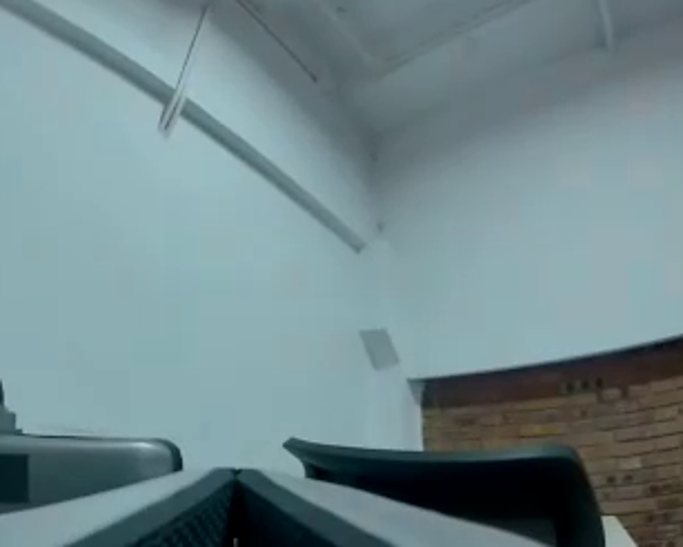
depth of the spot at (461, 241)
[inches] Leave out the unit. 82.2
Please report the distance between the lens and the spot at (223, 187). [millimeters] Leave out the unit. 1281
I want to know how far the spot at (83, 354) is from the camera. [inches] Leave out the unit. 26.5
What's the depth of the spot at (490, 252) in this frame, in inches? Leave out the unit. 77.7
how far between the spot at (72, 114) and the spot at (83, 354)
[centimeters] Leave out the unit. 77.1
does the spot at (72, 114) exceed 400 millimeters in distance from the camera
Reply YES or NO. YES
